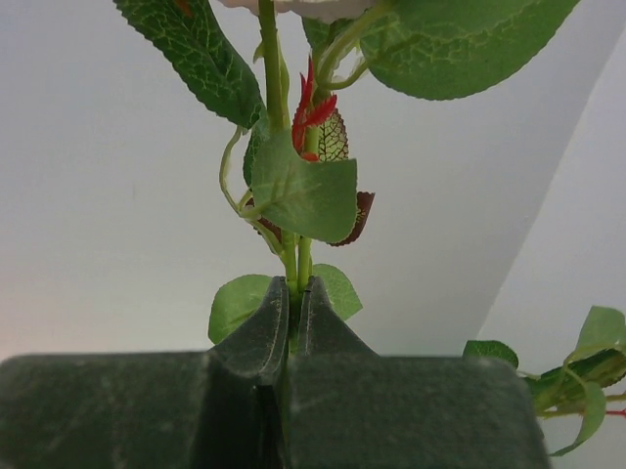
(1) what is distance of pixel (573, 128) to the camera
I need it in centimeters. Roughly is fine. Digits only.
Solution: 49
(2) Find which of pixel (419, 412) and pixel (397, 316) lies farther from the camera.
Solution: pixel (397, 316)
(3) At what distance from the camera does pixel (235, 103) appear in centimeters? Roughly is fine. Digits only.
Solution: 11
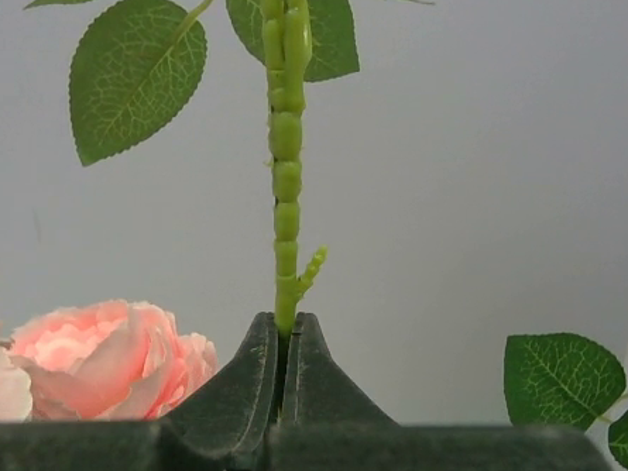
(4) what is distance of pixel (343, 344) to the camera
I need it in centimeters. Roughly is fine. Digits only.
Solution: 50
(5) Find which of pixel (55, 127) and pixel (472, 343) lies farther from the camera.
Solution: pixel (472, 343)
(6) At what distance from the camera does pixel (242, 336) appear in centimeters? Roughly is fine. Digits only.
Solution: 48
